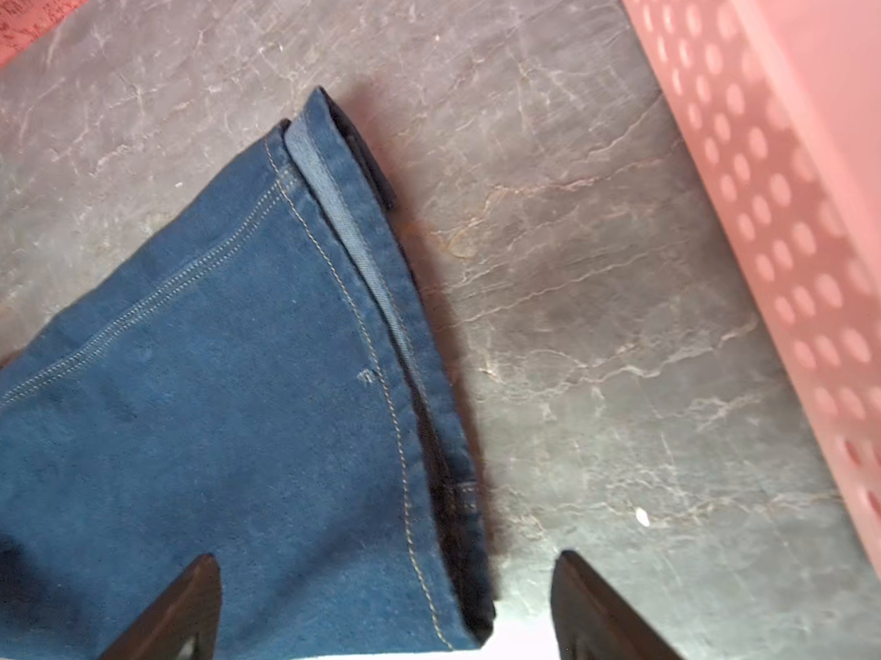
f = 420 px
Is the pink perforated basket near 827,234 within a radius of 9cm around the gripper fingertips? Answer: no
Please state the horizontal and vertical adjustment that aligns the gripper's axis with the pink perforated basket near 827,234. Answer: right 11.1cm; up 6.3cm
